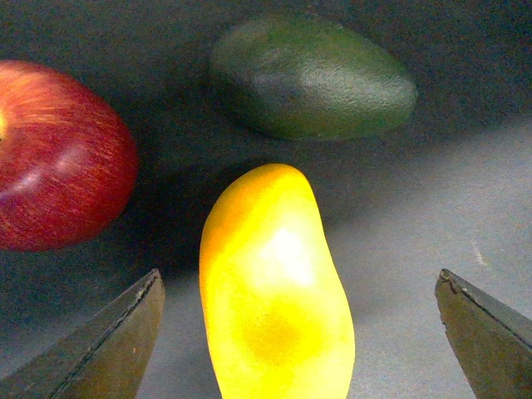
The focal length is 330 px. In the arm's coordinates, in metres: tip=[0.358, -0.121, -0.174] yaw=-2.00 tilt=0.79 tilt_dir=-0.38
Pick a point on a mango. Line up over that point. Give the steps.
Mango: pixel (274, 291)
Spot straight below the gripper: (289, 280)
Error right in the image ≈ -0.006 m
Error up in the image ≈ -0.004 m
Image right, in the arm's axes = (cos(yaw), sin(yaw)) = (cos(-2.00), sin(-2.00)) = (-0.416, -0.909)
Image up, in the arm's axes = (-sin(yaw), cos(yaw)) = (0.909, -0.416)
Move = error right · image right + error up · image up = -0.006 · (-0.416, -0.909) + (-0.004) · (0.909, -0.416) = (-0.001, 0.007) m
Goal = tip + move = (0.358, -0.121) + (-0.001, 0.007) = (0.357, -0.114) m
Length of the move = √((-0.001)² + 0.007²) = 0.007 m
Lined up before moving (within 0.02 m)? 0.007 < 0.02, so yes
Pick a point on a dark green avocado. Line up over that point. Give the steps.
Dark green avocado: pixel (316, 75)
Spot straight below the gripper: (289, 280)
Error right in the image ≈ 0.010 m
Error up in the image ≈ 0.083 m
Image right, in the arm's axes = (cos(yaw), sin(yaw)) = (cos(-2.00), sin(-2.00)) = (-0.416, -0.909)
Image up, in the arm's axes = (-sin(yaw), cos(yaw)) = (0.909, -0.416)
Move = error right · image right + error up · image up = 0.010 · (-0.416, -0.909) + 0.083 · (0.909, -0.416) = (0.071, -0.044) m
Goal = tip + move = (0.358, -0.121) + (0.071, -0.044) = (0.429, -0.165) m
Length of the move = √(0.071² + (-0.044)²) = 0.084 m
Lined up before moving (within 0.02 m)? 0.084 ≥ 0.02, so no
